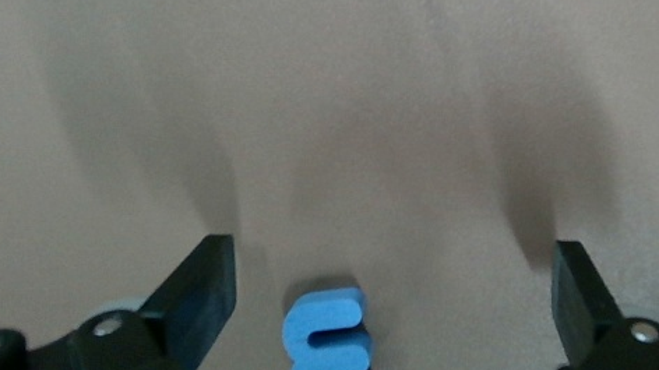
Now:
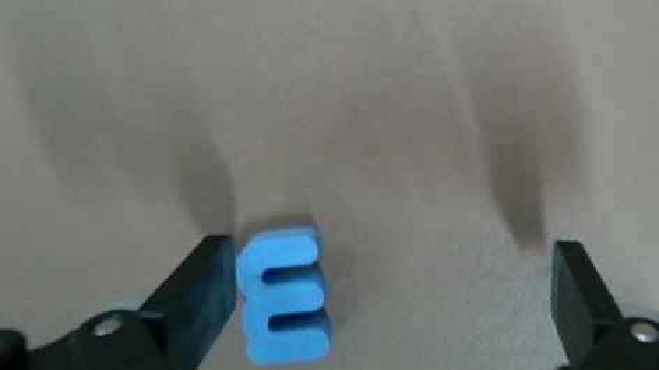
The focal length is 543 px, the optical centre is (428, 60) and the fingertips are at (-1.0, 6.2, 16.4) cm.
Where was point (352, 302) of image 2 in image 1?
[399, 362]
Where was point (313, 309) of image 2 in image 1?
out of view
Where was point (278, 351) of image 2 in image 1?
out of view
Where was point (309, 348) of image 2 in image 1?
out of view
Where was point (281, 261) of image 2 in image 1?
[326, 324]
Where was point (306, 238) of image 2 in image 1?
[350, 299]
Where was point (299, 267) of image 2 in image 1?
[344, 329]
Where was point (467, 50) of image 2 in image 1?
[490, 85]
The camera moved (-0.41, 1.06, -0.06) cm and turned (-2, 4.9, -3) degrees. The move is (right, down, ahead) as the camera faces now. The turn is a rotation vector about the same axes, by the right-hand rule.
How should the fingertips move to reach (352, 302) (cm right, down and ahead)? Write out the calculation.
Match in image 1: (399, 362)
Lens distortion: small
Without the rotation = (399, 362) rotated by (2, -4.9, 3) degrees = (338, 337)
Shift in y = 337 − 302 = 35 px
Pixels from centre = 337 − 60 = 277 px
Depth = (focal length × move down − pixels from centre × move ahead) / shift = (543 × 1.06 − 277 × (-0.06)) / 35 = (575.58 − (-16.62)) / 35 = 592.2 / 35 = 16.9 cm
Right of the camera = (x − centre x) × depth / focal length = (352 − 428) × 16.9 / 543 = -2.4 cm
Down from the camera = (y − centre y) × depth / focal length = (302 − 60) × 16.9 / 543 = 7.5 cm
Offset = (right, down, depth) − fingertips = (-2.4, 7.5, 16.9) − (-1.0, 6.2, 16.4) = (-1.4, 1.3, 0.5) cm
Is that point where the fingertips would close? maybe
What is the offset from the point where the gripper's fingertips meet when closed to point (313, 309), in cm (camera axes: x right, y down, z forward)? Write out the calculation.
Match in image 1: out of view, so can't triangulate
Depth ≈ 15.5 cm
Right of the camera = (x − centre x) × depth / focal length = (313 − 428) × 15.5 / 543 = -3.3 cm
Down from the camera = (y − centre y) × depth / focal length = (309 − 60) × 15.5 / 543 = 7.1 cm
Offset = (right, down, depth) − fingertips = (-3.3, 7.1, 15.5) − (-1.0, 6.2, 16.4) = (-2.3, 0.9, -0.9) cm
Is that point where the fingertips would close? maybe
